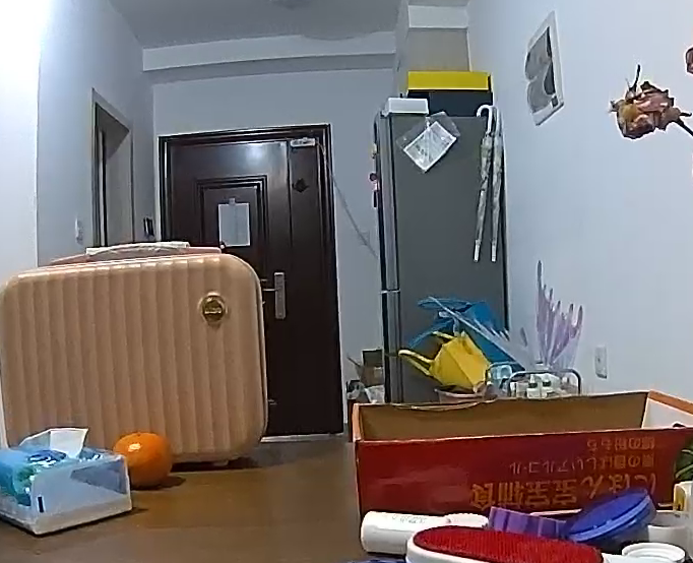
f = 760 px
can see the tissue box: Yes
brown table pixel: [208, 549]
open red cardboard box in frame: Yes
